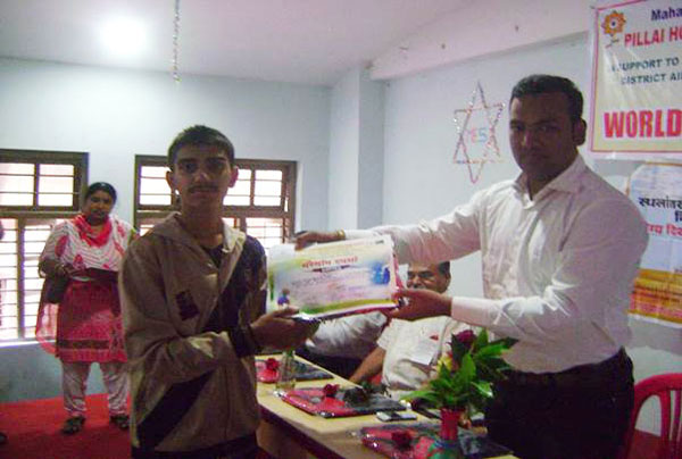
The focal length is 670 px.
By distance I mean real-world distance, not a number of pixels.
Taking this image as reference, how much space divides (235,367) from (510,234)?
945 mm

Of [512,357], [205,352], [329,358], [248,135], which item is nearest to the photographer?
[205,352]

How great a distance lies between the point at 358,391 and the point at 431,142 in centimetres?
257

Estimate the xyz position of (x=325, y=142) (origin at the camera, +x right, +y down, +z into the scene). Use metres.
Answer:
(-0.13, -0.75, 5.77)

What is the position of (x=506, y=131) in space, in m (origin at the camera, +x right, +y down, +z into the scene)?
(0.97, -0.58, 3.94)

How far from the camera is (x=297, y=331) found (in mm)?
1856

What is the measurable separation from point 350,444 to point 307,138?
3.98 m

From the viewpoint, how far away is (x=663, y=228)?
2.89 m

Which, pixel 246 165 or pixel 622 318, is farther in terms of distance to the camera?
pixel 246 165

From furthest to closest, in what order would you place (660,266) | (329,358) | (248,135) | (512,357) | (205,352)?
1. (248,135)
2. (329,358)
3. (660,266)
4. (512,357)
5. (205,352)

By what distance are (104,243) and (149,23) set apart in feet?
4.73

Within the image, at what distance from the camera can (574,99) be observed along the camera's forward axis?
6.64 ft

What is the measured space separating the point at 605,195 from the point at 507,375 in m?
0.62

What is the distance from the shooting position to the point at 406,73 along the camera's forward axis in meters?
4.78

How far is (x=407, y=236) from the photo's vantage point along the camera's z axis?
2311mm

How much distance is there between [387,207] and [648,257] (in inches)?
96.1

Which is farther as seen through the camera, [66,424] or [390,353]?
[66,424]

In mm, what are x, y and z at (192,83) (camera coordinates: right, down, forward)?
(-1166, -1148, 5289)

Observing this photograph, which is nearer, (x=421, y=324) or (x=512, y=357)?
(x=512, y=357)

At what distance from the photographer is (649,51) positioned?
2916 millimetres

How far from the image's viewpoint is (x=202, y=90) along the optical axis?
5.32 m

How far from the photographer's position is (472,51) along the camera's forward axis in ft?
13.3

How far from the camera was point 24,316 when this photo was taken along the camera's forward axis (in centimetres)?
493
